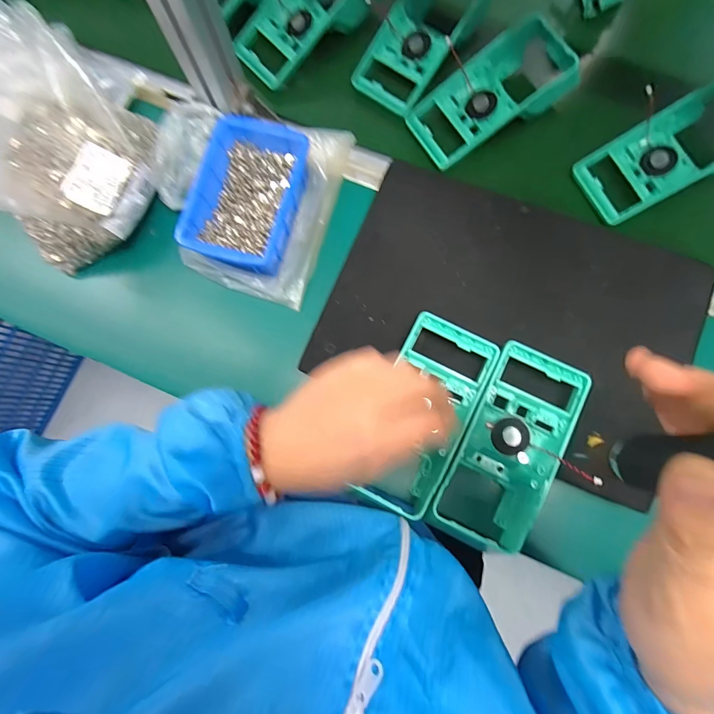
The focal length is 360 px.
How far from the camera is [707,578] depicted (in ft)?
0.42

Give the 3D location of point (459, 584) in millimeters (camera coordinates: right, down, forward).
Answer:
(83, 183, 292)

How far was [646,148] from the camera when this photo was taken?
15.56 inches

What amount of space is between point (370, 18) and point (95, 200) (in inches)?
15.47

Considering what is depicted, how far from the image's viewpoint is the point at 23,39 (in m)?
0.31

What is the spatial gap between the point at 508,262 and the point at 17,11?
476 mm

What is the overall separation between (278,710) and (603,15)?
2.431 ft

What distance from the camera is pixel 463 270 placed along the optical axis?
1.203 ft

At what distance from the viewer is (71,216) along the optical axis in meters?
0.36

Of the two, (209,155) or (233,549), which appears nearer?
(233,549)

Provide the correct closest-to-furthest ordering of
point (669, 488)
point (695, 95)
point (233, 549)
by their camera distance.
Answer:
1. point (669, 488)
2. point (233, 549)
3. point (695, 95)

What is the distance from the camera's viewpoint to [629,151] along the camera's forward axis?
1.301ft

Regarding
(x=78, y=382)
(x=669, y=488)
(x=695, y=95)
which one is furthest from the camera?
(x=78, y=382)

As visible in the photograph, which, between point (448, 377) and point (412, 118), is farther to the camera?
point (412, 118)

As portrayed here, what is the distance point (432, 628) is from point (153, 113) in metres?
0.61

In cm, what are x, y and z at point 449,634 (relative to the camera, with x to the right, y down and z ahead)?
(6.6, 19.8, 25.9)

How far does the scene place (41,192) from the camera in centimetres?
35.8

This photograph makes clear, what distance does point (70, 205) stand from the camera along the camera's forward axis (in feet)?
1.19

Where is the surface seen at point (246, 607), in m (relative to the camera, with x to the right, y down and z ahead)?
(-0.068, 0.154, 0.223)

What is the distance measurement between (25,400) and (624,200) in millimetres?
1395

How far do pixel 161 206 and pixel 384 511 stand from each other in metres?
0.40

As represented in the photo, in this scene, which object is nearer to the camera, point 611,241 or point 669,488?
point 669,488

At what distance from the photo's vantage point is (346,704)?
20.4cm
